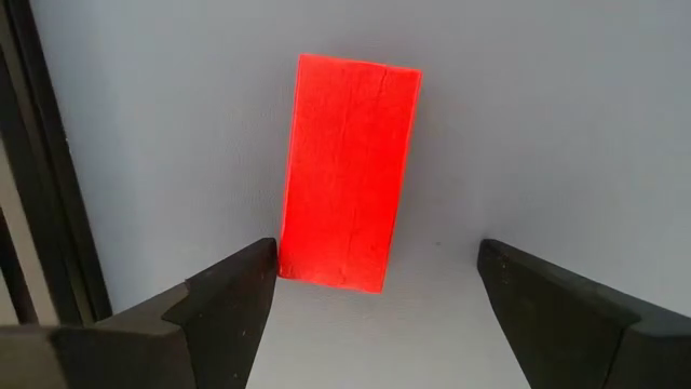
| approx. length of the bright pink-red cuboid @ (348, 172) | 56 millimetres |
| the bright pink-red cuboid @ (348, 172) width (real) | 28 millimetres |
